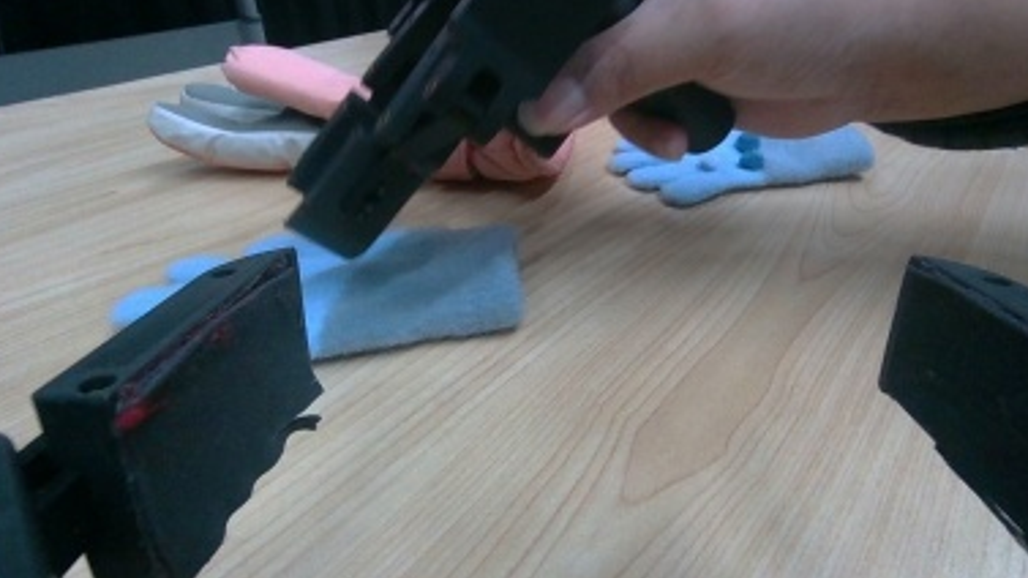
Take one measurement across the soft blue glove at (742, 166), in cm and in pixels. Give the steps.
Real size ~ 13.0 cm
Edges: (626, 175), (873, 156)
Size in the image = sqrt((873 - 626)**2 + (175 - 156)**2) = 248 px
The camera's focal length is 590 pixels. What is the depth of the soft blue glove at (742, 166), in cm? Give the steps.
Distance = focal length * real size / size in the image = 590 * 13.0 / 248 = 30.9 cm
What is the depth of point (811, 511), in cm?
14.4
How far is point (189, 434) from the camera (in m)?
0.063
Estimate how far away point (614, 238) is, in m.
0.251
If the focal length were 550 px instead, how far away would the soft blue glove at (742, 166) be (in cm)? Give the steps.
Distance = focal length * real size / size in the image = 550 * 13.0 / 248 = 28.8 cm
